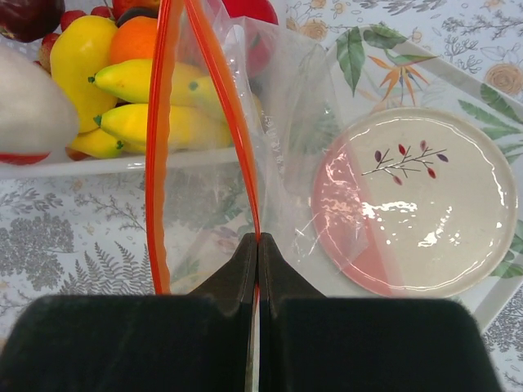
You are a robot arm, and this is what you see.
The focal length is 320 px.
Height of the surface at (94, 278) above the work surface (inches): 0.0
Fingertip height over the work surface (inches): 9.4
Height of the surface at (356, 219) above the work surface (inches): 0.7
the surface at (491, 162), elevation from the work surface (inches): 0.7
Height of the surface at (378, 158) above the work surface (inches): 0.6
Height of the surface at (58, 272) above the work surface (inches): 0.0
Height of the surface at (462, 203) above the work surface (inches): 0.7
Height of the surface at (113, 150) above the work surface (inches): 3.6
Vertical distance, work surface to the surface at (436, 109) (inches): 0.6
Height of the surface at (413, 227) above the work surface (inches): 0.7
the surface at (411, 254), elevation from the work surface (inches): 0.7
